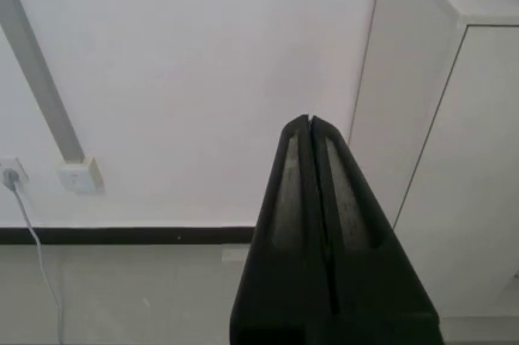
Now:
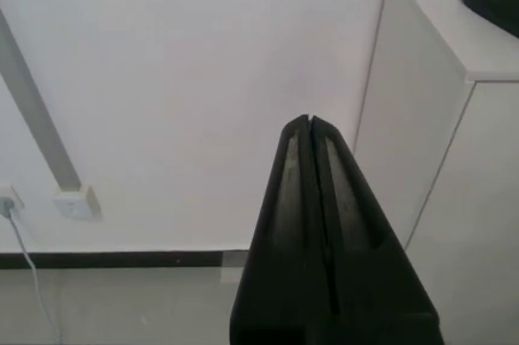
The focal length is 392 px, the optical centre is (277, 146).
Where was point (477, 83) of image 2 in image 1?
[469, 27]
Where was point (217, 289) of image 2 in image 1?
[219, 268]
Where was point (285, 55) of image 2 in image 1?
[286, 24]
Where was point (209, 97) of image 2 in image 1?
[211, 67]
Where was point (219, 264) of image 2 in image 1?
[222, 242]
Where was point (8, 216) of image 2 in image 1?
[13, 188]
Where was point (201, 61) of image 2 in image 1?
[204, 30]
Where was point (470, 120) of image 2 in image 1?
[464, 66]
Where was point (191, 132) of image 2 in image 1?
[193, 103]
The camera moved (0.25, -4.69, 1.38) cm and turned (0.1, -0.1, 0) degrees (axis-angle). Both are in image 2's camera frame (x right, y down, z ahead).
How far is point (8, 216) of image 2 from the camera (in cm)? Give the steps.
Match in image 1: (13, 188)
Lens distortion: small
With the camera's turn undone = (13, 188) rotated by (-0.1, 0.1, 0) degrees = (14, 189)
Parallax in y = 189 - 216 = -27 px
Pixels from centre = 189 - 146 = 43 px
Depth = (focal length × move down - pixels from centre × move ahead) / parallax = (392 × (-4.69) - 43 × 1.38) / (-27) = (-1838.48 - 59.34) / (-27) = -1897.82 / (-27) = 70.3 cm
